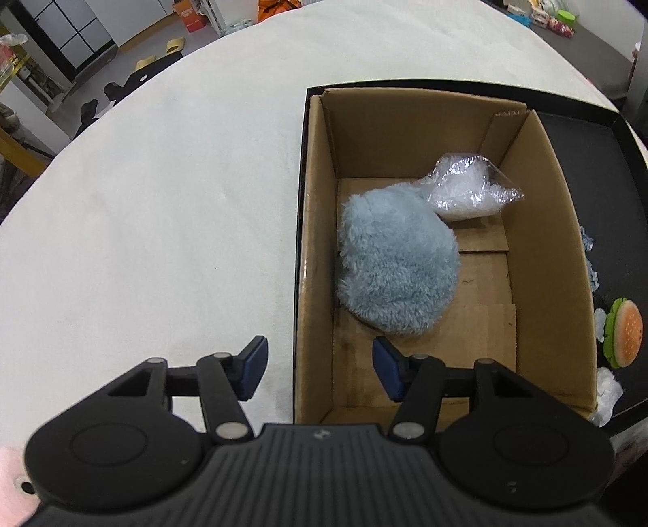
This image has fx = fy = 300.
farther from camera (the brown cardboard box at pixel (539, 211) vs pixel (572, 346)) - the brown cardboard box at pixel (539, 211)
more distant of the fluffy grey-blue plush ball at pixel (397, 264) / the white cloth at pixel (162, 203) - the white cloth
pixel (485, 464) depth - 4.4 centimetres
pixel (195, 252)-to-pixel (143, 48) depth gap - 112.9 centimetres
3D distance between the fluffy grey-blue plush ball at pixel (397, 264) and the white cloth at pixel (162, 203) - 26.0 centimetres
